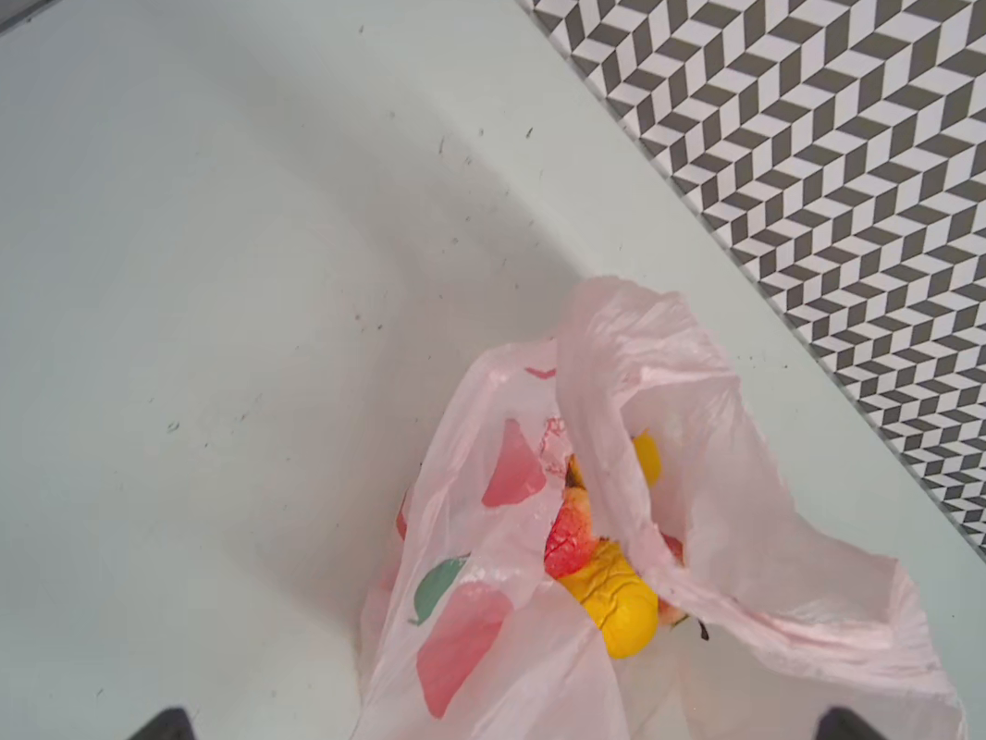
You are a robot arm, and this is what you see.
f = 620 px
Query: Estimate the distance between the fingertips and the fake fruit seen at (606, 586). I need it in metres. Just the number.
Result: 0.29
